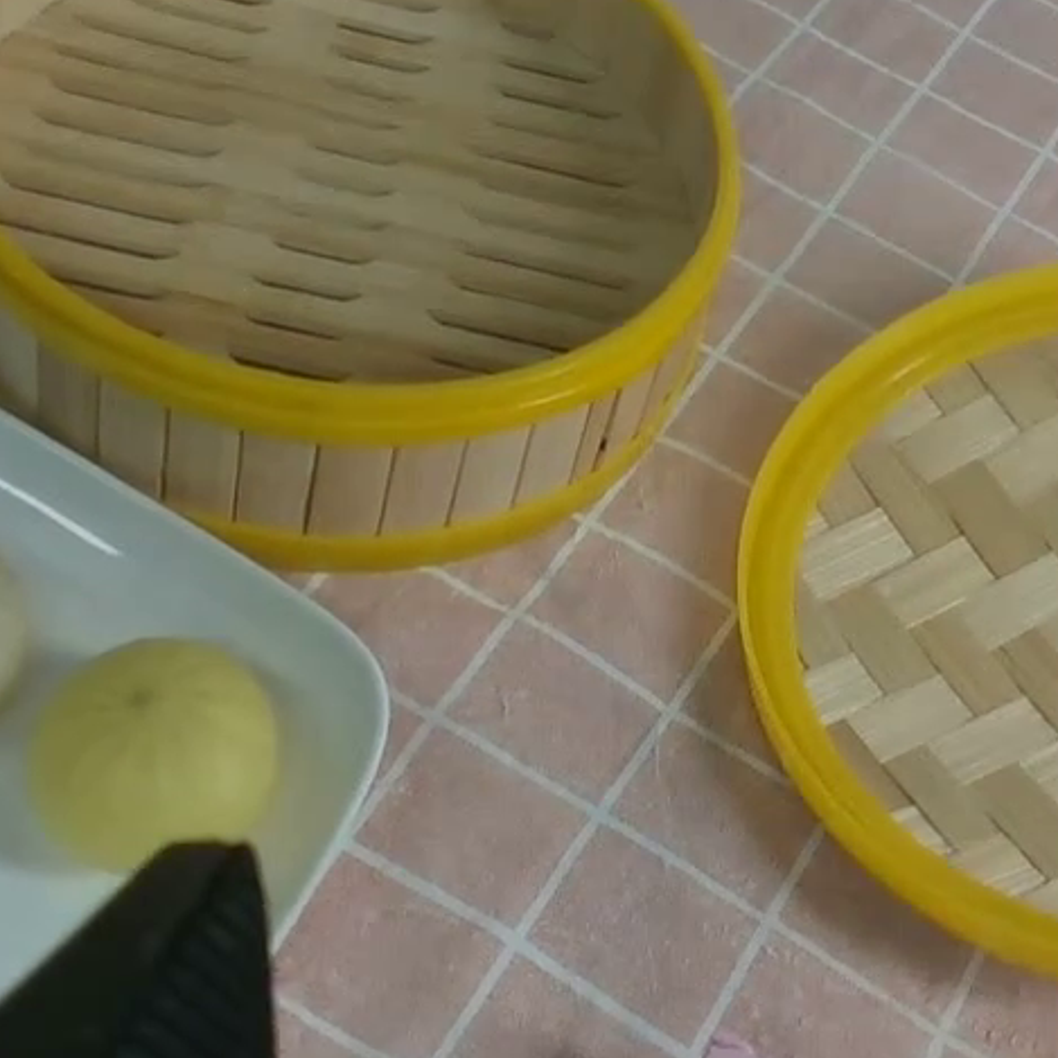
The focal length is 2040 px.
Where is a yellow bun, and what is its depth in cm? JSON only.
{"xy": [150, 752], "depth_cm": 44.7}
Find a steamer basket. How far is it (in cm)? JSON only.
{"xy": [330, 150], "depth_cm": 60.4}
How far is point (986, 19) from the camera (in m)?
0.75
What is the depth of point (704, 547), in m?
0.57
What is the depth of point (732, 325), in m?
0.63
